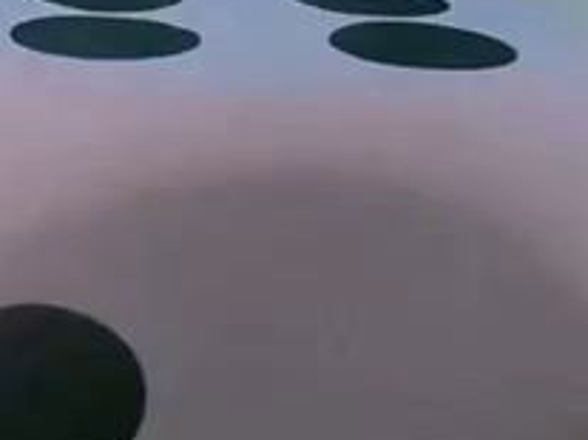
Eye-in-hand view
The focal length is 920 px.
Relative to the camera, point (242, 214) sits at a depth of 7 centimetres.
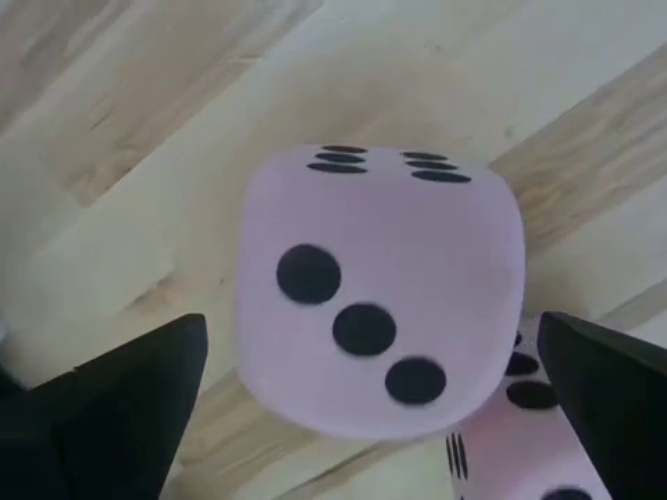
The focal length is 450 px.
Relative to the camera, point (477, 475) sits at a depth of 15 centimetres.
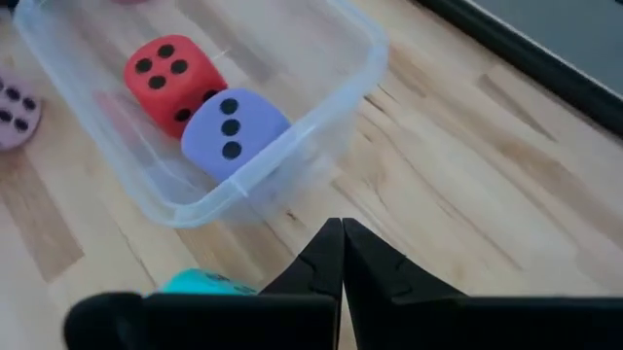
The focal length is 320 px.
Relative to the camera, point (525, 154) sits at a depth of 33 centimetres.
